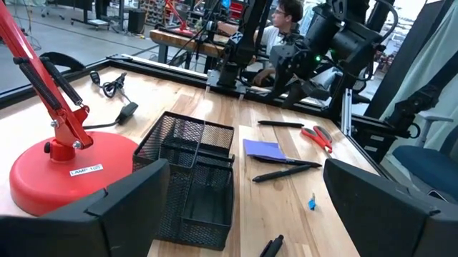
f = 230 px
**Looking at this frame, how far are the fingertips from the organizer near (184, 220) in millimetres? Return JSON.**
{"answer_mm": 155}

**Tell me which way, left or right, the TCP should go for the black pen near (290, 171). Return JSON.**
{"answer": "right"}

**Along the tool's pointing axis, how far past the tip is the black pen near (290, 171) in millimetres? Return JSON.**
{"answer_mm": 270}

